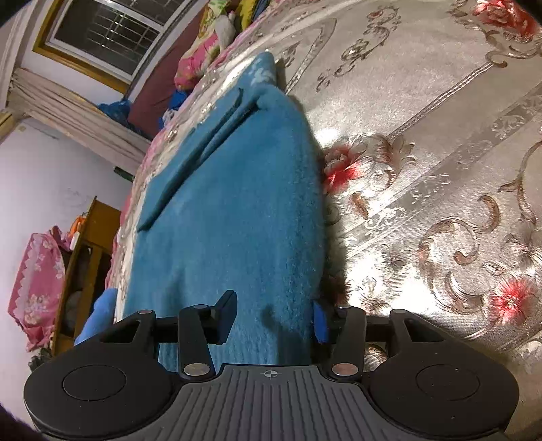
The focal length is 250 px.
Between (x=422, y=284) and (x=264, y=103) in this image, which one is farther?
(x=264, y=103)

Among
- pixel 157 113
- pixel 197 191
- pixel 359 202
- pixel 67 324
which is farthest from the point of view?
pixel 157 113

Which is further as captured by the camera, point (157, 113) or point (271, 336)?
point (157, 113)

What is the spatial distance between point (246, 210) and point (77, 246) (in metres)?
1.625

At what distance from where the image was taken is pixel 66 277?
116.4 cm

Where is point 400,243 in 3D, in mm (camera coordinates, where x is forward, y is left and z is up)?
(128, -71, -4)

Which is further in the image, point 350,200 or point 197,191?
point 197,191

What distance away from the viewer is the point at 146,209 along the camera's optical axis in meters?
0.487

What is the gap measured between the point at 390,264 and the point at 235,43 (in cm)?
111.3

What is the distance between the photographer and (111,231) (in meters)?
1.496

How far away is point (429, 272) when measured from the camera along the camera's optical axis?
110 mm

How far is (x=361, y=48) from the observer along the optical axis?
20.8 centimetres

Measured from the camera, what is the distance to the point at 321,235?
0.531 ft

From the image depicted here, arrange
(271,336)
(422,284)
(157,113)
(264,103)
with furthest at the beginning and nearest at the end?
(157,113), (264,103), (271,336), (422,284)

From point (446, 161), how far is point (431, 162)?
11 mm

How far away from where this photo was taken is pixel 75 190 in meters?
1.855

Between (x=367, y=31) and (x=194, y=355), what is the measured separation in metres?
0.343

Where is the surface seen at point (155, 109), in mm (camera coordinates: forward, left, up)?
(1984, 1099, 1188)

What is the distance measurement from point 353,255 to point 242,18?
1.854 m

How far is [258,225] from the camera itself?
0.679ft

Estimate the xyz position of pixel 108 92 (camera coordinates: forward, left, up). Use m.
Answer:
(1.853, 1.648, 1.438)

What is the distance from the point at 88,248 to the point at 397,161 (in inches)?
69.69

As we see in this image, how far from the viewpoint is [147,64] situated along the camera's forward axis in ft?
5.764
